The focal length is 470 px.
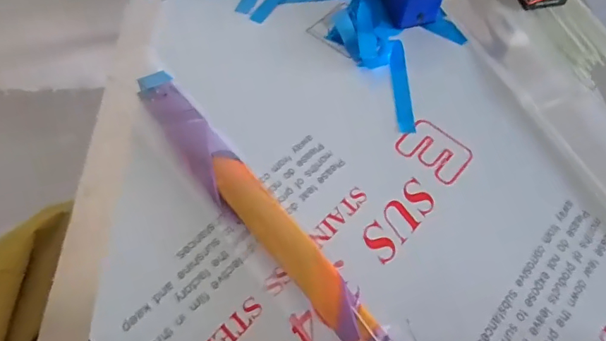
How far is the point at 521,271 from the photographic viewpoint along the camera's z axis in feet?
1.770

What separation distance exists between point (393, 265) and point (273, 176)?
184 millimetres

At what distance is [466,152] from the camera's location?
622 millimetres

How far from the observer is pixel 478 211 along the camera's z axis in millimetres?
586

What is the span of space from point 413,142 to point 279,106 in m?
0.195

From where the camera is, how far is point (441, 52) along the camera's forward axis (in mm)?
716

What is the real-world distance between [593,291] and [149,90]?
609 millimetres

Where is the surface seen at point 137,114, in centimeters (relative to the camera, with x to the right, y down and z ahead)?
(-22.0, -7.8, 64.3)

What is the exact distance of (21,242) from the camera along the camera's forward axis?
2.017 feet

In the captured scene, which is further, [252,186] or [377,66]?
[377,66]

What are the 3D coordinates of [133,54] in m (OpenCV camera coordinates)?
(-0.252, -0.176, 0.711)

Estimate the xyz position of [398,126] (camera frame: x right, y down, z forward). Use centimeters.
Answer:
(13.4, -6.2, 64.1)

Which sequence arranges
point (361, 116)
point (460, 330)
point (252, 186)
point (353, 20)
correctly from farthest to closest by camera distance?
point (353, 20) → point (361, 116) → point (252, 186) → point (460, 330)

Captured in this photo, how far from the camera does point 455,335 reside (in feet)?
1.675

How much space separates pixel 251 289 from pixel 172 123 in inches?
9.35

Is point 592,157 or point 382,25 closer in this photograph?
point 592,157

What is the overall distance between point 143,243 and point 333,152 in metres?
0.256

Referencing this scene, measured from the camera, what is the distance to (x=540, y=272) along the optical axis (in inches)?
21.19

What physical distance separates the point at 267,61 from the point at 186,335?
39.2 cm

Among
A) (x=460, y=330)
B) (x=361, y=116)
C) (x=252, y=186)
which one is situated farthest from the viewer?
(x=361, y=116)

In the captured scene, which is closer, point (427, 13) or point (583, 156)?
point (583, 156)

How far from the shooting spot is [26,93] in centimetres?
120.9

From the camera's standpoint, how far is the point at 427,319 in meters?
0.519
